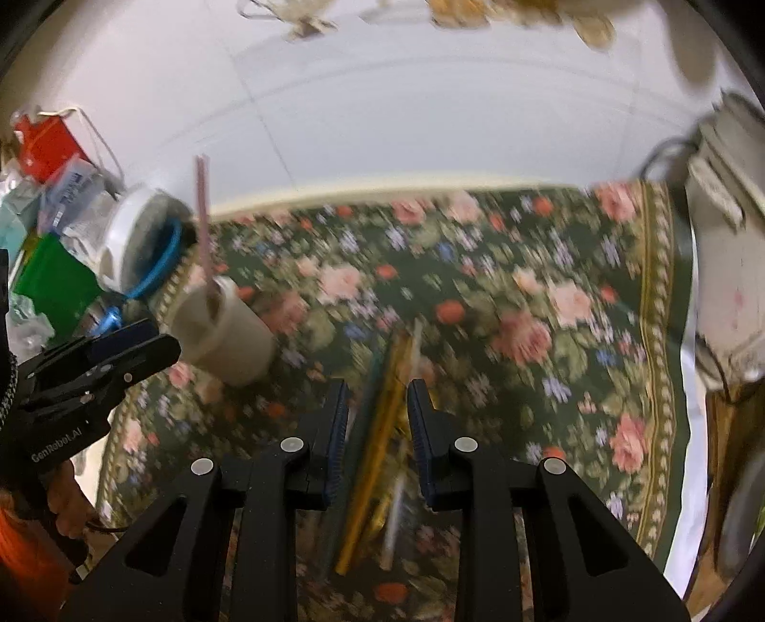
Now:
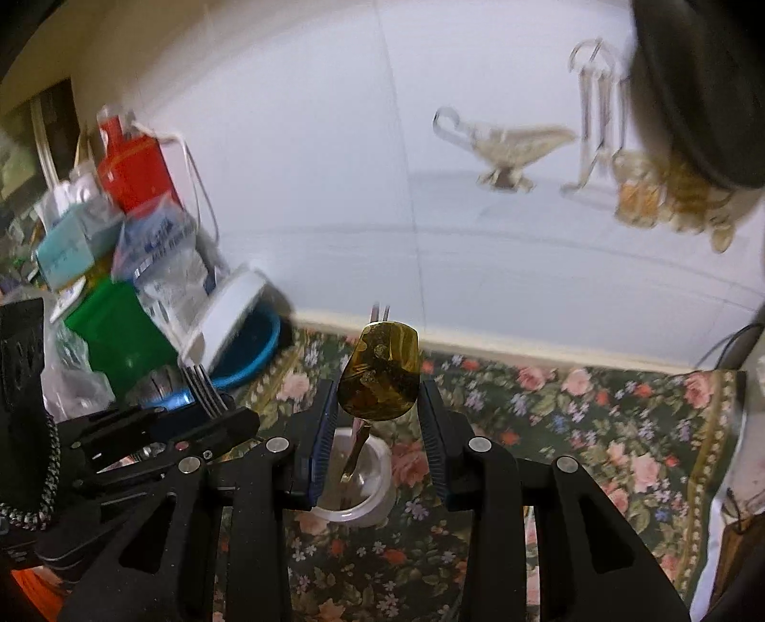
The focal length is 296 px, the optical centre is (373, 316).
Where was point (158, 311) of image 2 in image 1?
[78, 247]
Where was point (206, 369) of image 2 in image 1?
[118, 280]
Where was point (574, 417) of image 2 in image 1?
[465, 246]
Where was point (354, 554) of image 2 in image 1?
[242, 414]
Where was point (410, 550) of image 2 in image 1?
[289, 401]
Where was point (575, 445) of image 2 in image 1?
[467, 271]
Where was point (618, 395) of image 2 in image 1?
[514, 216]
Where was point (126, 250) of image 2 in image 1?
[47, 210]
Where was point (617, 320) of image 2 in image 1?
[487, 134]
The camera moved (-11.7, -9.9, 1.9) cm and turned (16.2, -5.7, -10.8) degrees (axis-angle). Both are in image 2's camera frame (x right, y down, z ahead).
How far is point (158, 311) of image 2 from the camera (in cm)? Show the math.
In image 1: (78, 247)
Lens distortion: too large to triangulate
Estimated depth ≈ 34.1 cm
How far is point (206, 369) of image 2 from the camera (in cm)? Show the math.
In image 1: (118, 280)
Lens distortion: too large to triangulate
Estimated depth ≈ 35.2 cm
